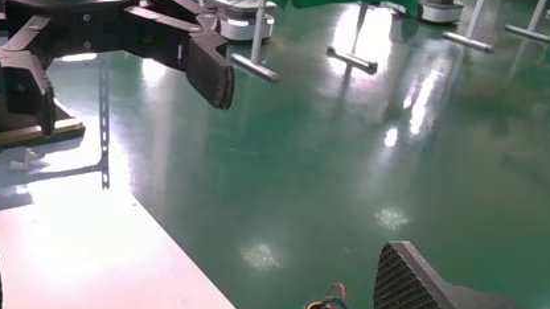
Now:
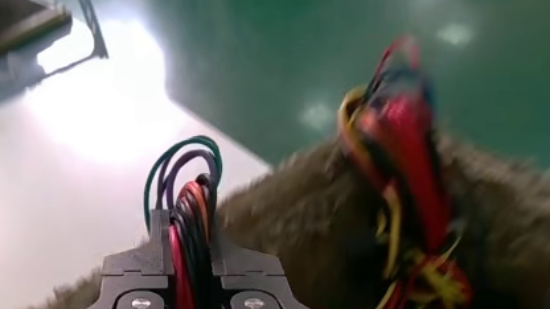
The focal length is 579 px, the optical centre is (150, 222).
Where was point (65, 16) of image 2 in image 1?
[81, 130]
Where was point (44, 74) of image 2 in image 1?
[53, 172]
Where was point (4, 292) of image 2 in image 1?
out of view
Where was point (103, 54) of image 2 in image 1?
[105, 171]
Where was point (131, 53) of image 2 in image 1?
[119, 167]
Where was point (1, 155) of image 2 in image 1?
[34, 243]
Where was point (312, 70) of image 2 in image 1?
[268, 226]
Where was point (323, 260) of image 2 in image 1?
out of view
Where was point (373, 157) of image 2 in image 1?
out of view
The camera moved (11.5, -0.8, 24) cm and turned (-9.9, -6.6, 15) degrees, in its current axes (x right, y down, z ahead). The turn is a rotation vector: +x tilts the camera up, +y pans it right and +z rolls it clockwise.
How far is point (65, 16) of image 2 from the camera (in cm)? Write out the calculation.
Same point in image 1: (81, 130)
Lens distortion: small
Without the rotation = (81, 130) rotated by (9.9, 6.6, -15) degrees = (111, 39)
Parallax in x = 111 − 65 = 46 px
Pixels from centre = 111 − 150 = -39 px
Depth = (focal length × move right − pixels from centre × move ahead) / parallax = (579 × 11.5 − (-39) × 24) / 46 = (6658.5 − (-936)) / 46 = 7594.5 / 46 = 165.1 cm
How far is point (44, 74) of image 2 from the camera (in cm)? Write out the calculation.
Same point in image 1: (53, 172)
Lens distortion: small
Without the rotation = (53, 172) rotated by (9.9, 6.6, -15) degrees = (95, 90)
Parallax in x = 95 − 44 = 51 px
Pixels from centre = 95 − 150 = -55 px
Depth = (focal length × move right − pixels from centre × move ahead) / parallax = (579 × 11.5 − (-55) × 24) / 51 = (6658.5 − (-1320)) / 51 = 7978.5 / 51 = 156.4 cm
